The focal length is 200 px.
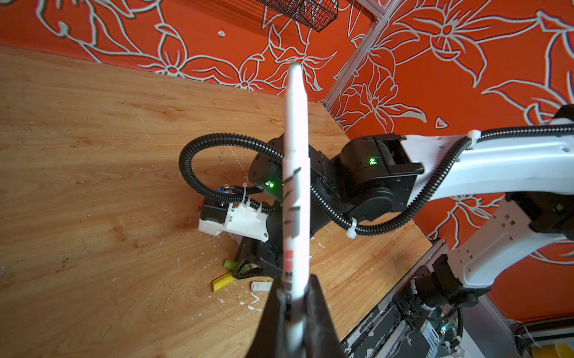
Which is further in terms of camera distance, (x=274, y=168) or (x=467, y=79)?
(x=467, y=79)

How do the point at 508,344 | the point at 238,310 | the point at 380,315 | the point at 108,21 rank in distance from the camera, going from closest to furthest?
the point at 238,310 < the point at 380,315 < the point at 108,21 < the point at 508,344

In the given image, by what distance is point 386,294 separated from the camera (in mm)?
459

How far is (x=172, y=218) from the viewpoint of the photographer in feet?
1.134

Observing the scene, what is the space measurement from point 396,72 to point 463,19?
222 millimetres

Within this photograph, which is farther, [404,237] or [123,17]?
[404,237]

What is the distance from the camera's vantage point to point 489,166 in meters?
0.199

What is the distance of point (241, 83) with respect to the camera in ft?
2.410

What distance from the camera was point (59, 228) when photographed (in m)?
0.271

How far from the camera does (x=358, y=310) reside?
1.321ft

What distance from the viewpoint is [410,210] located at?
0.202m

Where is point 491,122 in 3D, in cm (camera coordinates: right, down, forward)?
(59.6, -13.8, 60.0)

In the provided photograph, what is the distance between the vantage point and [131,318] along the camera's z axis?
0.252 m

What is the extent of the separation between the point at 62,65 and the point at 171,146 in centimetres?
27.8

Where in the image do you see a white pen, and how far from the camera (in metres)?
(294,154), 0.073 metres

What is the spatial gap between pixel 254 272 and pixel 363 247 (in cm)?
31.6

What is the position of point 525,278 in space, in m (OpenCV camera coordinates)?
(0.670, 0.287, 0.576)

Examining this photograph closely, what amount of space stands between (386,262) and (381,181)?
413 millimetres
